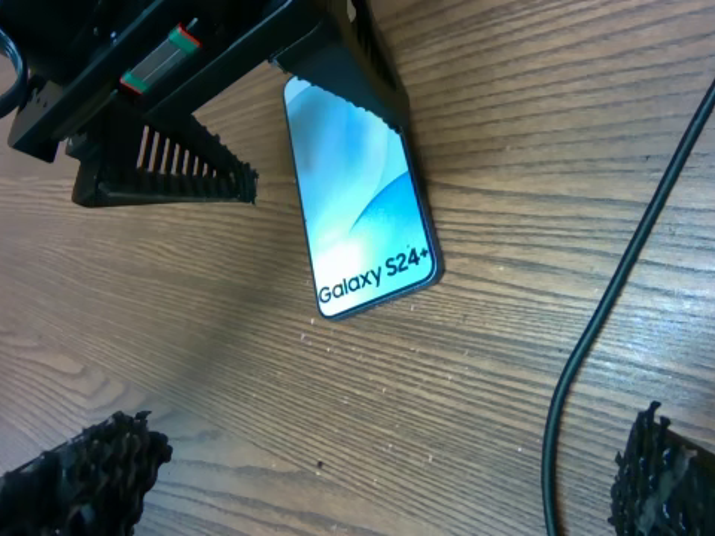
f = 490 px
Tell me the distance from the viewpoint to pixel 169,346. Use centimetres. Roughly is fine. Answer in JSON.
=> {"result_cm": 36}
Compare the depth of pixel 373,139 and pixel 615,249; which is closer to the camera? Answer in JSON.
=> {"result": "pixel 615,249"}
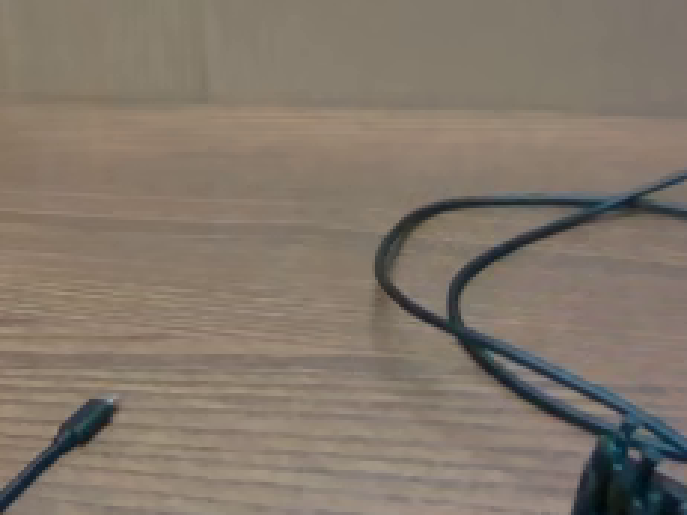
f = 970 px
Tell me the distance from the viewpoint to pixel 352,320. Use centimetres. Roughly is fine. Answer in JSON.
=> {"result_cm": 44}
Compare the depth of pixel 361,254 and pixel 69,358; which is closer to the camera? Answer in JSON.
=> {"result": "pixel 69,358"}
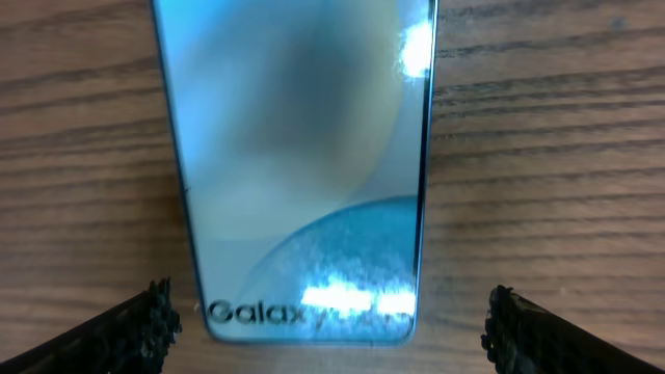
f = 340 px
Tell me the distance from the viewpoint to pixel 507,123. Use centimetres. Roughly is fine. Answer in JSON.
=> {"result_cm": 10}
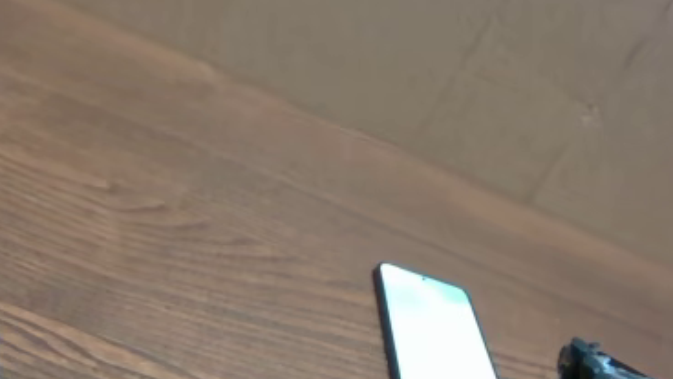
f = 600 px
Tell me the distance from the viewpoint to pixel 238,52. Use centimetres. Roughly is fine. Answer in JSON.
=> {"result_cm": 60}
